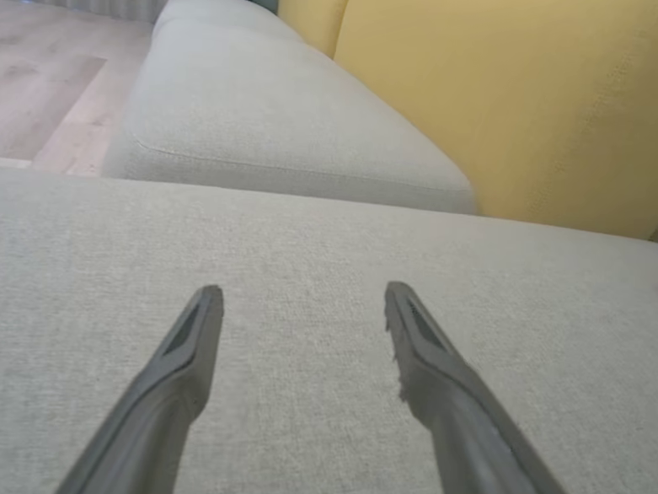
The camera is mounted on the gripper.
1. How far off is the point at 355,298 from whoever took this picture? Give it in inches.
10.3 inches.
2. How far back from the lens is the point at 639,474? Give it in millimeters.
207 millimeters.
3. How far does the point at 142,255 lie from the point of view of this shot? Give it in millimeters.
250 millimeters.
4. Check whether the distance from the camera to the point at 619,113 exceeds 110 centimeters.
No.
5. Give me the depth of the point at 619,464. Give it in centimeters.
20.9 centimeters.
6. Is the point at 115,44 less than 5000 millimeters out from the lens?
Yes.
